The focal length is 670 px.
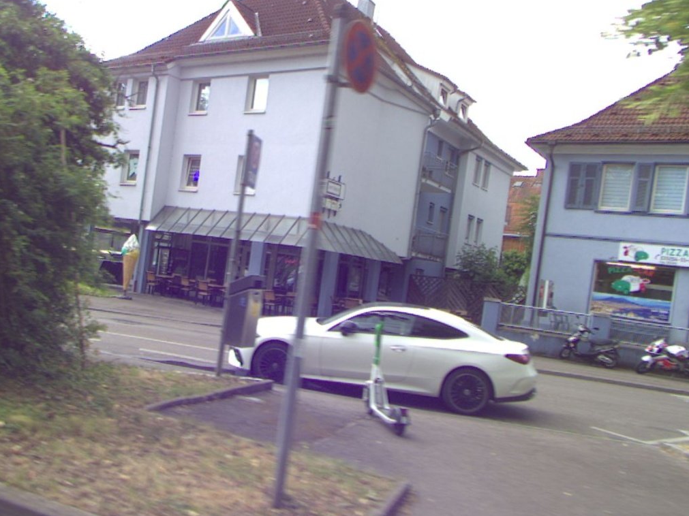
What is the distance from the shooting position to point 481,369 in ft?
33.5

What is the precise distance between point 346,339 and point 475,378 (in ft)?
6.35

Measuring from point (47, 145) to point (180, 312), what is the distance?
47.9 ft

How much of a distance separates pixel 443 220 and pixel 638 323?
11.1m

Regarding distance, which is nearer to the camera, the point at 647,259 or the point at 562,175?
the point at 647,259

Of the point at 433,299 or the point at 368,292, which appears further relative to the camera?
the point at 433,299

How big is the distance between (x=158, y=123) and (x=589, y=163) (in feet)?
52.0

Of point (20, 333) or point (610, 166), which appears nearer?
point (20, 333)

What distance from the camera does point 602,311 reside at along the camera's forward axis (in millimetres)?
25141

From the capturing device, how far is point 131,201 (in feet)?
84.6

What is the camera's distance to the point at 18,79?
6336 mm

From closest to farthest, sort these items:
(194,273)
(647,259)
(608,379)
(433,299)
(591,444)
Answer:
(591,444), (608,379), (647,259), (194,273), (433,299)

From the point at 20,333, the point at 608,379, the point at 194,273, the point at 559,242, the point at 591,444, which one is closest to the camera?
the point at 20,333

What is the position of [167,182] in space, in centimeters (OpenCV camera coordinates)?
(-697, -289, 2578)

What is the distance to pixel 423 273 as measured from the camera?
31.7 meters

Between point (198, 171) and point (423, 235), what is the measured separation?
35.7 feet

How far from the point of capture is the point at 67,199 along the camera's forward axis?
19.6 feet

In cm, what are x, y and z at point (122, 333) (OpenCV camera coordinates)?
(-472, 154, 1371)

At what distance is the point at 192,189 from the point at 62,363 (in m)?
19.5

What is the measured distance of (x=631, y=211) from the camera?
24877mm

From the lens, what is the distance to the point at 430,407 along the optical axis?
34.9 feet

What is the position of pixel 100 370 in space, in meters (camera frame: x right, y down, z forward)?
(-2.75, 1.22, 7.25)

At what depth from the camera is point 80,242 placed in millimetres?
6028
